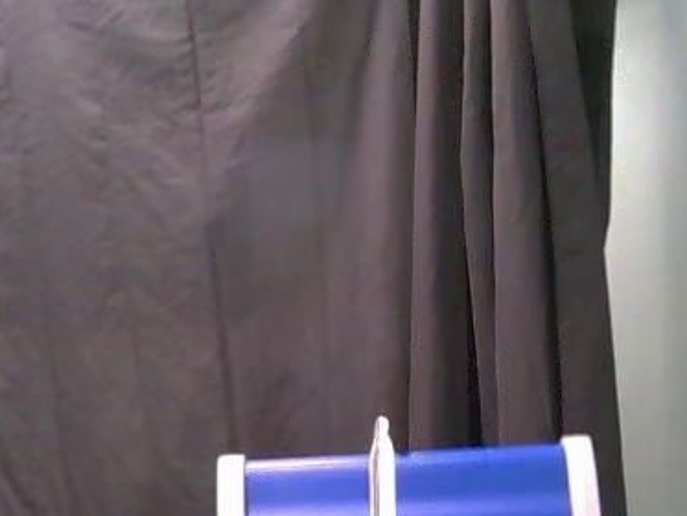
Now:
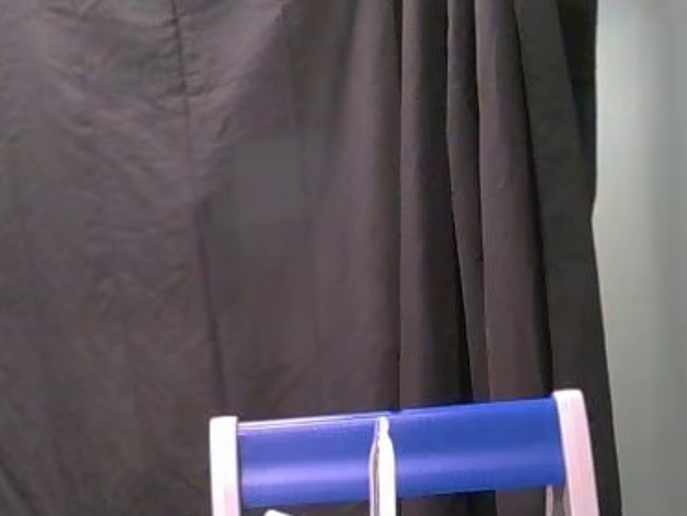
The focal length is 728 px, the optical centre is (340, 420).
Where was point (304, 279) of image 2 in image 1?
[315, 298]
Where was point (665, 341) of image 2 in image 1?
[676, 370]
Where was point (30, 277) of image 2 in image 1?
[41, 289]
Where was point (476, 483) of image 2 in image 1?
out of view
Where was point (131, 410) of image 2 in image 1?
[139, 424]
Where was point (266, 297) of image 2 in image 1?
[276, 316]
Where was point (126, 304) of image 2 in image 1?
[136, 319]
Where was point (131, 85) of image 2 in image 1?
[146, 101]
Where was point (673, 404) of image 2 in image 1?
[682, 433]
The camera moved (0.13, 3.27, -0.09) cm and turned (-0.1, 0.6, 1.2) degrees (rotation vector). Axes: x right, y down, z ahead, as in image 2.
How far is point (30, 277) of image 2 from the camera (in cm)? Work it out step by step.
In image 1: (41, 289)
Lens distortion: small
Without the rotation = (41, 289) rotated by (0.1, -0.6, -1.2) degrees = (29, 294)
Disparity in y = 294 - 277 = 17 px
Pixels from centre = 294 - 420 = -126 px
Depth = (focal length · move down - pixels from centre · move ahead) / disparity = (728 · 3.27 - (-126) · (-0.09)) / 17 = (2380.56 - 11.34) / 17 = 2369.22 / 17 = 139.4 cm
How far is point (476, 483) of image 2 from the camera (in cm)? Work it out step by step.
In image 1: out of view, so can't triangulate
Depth ≈ 57.2 cm
